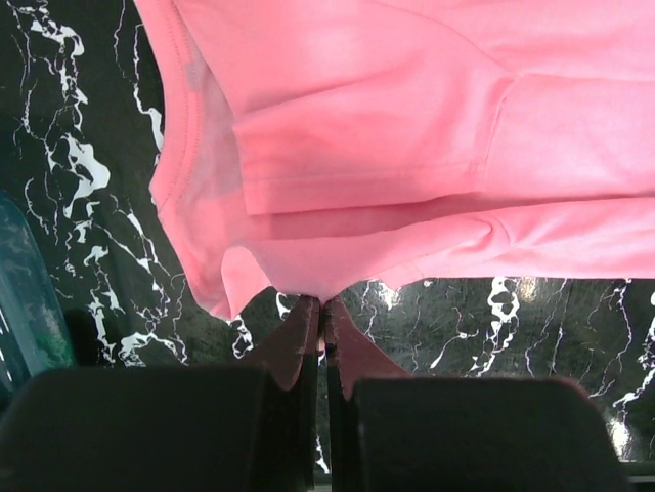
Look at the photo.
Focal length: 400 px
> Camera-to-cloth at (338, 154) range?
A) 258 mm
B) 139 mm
A) 258 mm
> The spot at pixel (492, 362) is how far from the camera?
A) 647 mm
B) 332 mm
B) 332 mm
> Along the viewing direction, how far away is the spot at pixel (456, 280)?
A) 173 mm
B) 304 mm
B) 304 mm
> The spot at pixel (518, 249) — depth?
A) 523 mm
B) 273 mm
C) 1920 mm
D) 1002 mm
B) 273 mm
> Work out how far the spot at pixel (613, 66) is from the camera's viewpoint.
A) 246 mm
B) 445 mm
A) 246 mm
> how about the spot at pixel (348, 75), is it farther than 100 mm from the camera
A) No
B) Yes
B) Yes
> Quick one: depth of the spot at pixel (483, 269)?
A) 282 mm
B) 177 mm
A) 282 mm
